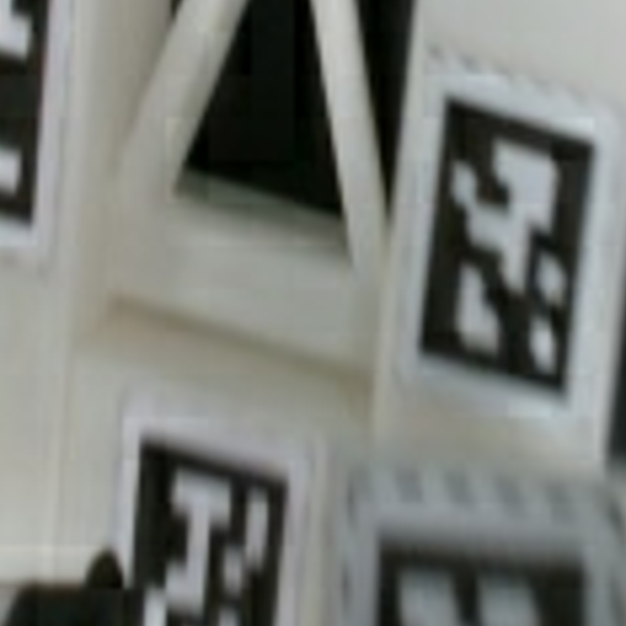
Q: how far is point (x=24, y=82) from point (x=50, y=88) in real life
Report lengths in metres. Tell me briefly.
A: The straight-line distance between point (x=50, y=88) and point (x=24, y=82) is 0.003 metres.
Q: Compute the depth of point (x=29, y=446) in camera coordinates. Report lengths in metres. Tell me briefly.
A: The estimated depth of point (x=29, y=446) from the camera is 0.113 metres.
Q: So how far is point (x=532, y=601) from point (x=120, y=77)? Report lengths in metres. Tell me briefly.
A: From point (x=532, y=601) to point (x=120, y=77) it is 0.068 metres.
